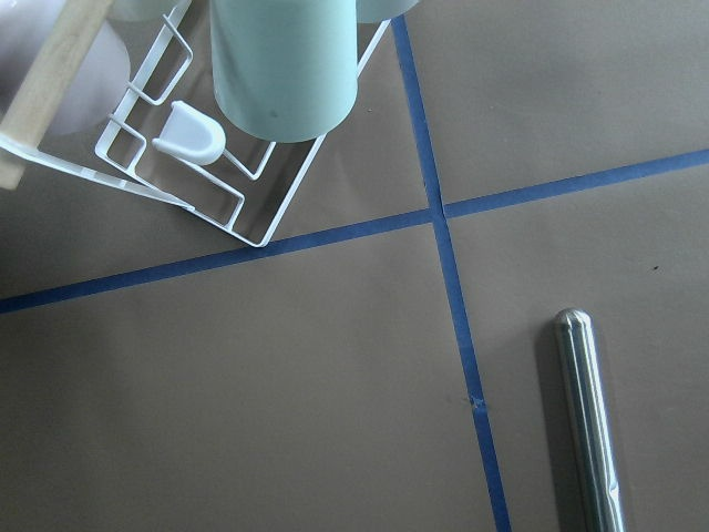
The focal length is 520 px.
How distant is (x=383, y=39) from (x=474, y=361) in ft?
0.75

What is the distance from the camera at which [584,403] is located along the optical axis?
33.4 cm

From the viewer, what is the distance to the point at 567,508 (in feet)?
1.15

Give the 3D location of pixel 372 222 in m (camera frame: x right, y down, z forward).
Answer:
(0.012, -0.032, 0.353)

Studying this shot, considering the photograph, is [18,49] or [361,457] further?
[361,457]

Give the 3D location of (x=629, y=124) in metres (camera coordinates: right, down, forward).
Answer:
(0.185, -0.097, 0.346)

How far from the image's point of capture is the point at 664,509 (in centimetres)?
34.9

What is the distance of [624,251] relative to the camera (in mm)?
348

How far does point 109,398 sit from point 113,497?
0.07m

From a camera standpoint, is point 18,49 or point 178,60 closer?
point 18,49

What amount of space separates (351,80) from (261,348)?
19.1 centimetres

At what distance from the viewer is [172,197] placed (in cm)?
34.2

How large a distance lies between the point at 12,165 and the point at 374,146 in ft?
0.72

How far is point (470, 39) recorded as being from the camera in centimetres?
34.8

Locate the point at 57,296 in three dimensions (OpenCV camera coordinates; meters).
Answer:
(-0.209, 0.019, 0.360)

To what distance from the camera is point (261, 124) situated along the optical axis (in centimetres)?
25.1

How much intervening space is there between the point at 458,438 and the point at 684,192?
226 millimetres

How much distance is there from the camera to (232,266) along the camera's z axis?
0.36 m

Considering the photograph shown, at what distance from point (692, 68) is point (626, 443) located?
25.7 centimetres

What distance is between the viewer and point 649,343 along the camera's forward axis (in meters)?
0.35
